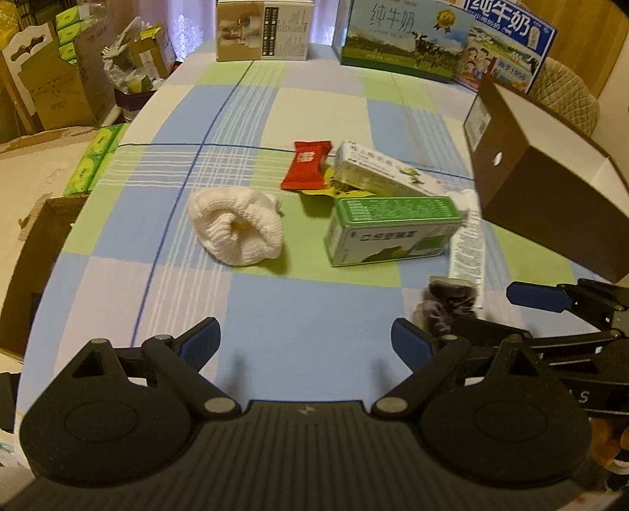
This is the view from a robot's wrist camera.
Q1. Report the depth value at the beige box at <263, 29>. [inches] Round it. Answer in JSON.
A1. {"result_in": 17}

Q2. Work out how far the white rolled sock at <238, 228> is from the camera's viewpoint. [inches] Round it. Answer in JSON.
A2. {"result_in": 9}

Q3. How far does the white-green box at <379, 175> lie from the point of view of this shot? [inches] Round it. Answer in JSON.
A3. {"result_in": 11}

